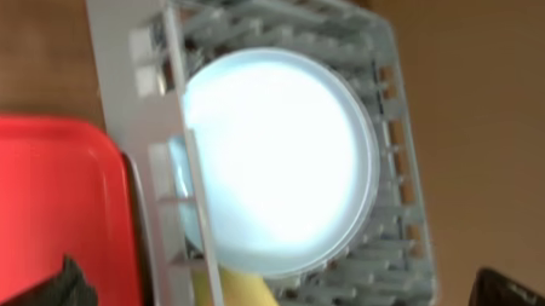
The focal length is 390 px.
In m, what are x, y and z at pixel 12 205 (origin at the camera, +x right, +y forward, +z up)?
(-0.187, 0.287, -0.037)

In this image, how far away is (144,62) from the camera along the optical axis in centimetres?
31.2

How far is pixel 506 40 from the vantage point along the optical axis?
0.721 m

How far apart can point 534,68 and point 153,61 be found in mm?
702

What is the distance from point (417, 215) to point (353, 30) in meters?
0.334

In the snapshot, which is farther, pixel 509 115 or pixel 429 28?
pixel 429 28

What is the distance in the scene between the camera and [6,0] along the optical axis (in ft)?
0.995

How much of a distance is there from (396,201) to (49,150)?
55.4cm

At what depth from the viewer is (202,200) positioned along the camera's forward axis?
0.964ft

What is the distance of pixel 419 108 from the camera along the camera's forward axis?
0.841 meters

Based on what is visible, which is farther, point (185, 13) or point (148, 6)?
point (185, 13)

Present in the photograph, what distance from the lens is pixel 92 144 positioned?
0.331 metres

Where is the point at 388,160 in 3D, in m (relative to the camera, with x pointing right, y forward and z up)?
(0.205, 0.689, -0.013)

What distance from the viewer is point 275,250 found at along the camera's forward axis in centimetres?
40.6

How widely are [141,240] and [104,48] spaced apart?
16.6cm

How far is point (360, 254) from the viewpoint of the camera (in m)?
0.631

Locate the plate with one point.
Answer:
(276,160)

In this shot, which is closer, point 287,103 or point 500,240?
point 287,103
